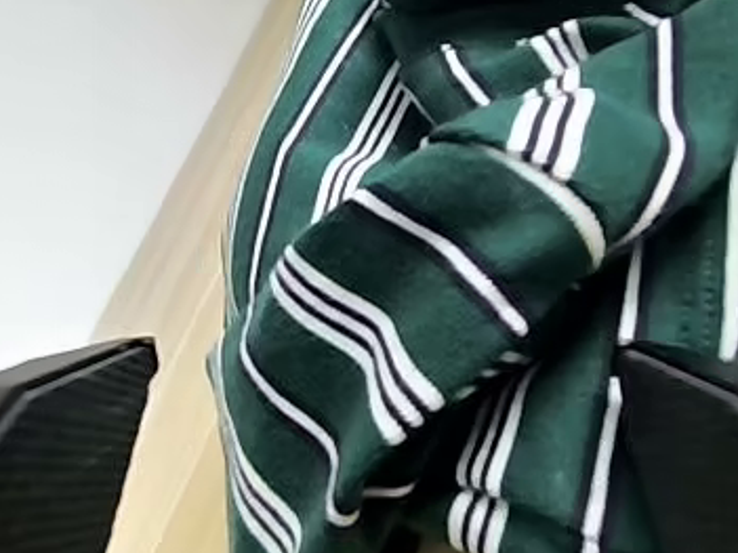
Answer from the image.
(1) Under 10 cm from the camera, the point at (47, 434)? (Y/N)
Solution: Y.
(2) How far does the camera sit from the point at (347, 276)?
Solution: About 10.9 cm.
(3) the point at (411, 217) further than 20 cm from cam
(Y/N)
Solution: N.
